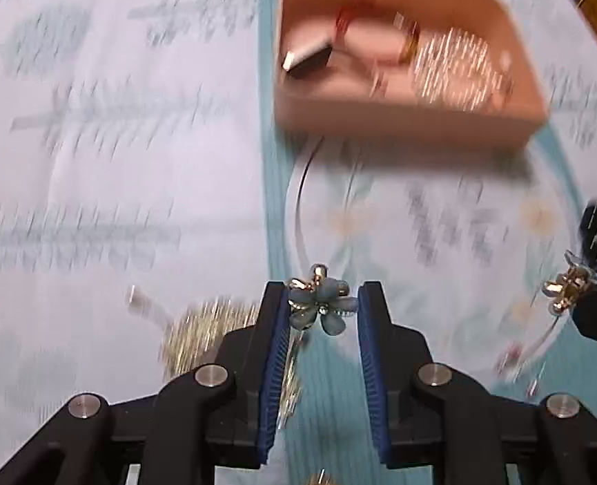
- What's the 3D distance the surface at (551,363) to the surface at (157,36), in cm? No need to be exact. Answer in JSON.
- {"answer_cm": 36}
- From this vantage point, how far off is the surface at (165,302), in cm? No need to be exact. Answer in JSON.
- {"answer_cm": 22}
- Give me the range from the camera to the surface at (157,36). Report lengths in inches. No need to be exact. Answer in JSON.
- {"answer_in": 11}
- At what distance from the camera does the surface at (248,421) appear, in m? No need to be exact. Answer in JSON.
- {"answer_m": 0.08}
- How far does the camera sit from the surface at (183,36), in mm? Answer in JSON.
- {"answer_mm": 280}
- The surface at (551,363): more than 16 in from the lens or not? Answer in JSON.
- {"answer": false}
